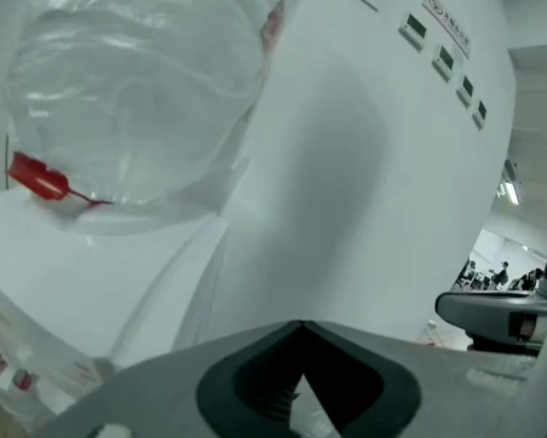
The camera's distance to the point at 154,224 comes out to 17 centimetres.
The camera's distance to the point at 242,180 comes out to 33 centimetres.
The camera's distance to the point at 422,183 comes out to 38 centimetres.
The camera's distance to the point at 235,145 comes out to 31 centimetres.
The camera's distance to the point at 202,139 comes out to 16 centimetres.
